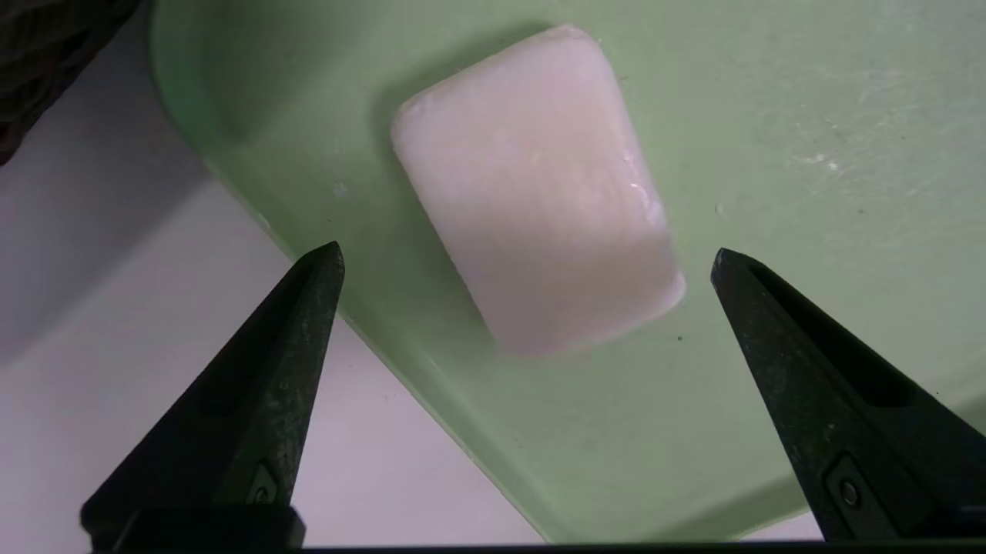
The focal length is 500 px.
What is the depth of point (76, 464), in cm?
21.7
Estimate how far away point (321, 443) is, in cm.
20.4
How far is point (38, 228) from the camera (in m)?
0.175
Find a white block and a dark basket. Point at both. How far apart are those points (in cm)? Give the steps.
White block: at (518, 148), depth ≈ 12.6 cm
Dark basket: at (56, 31), depth ≈ 11.6 cm
Offset in the image plane ≈ 11.3 cm
Depth offset = 12.6 - 11.6 = 1.0 cm
Total distance = √(offset in the image plane² + depth offset²) = √(11.3² + 1.0²) = 11.3 cm
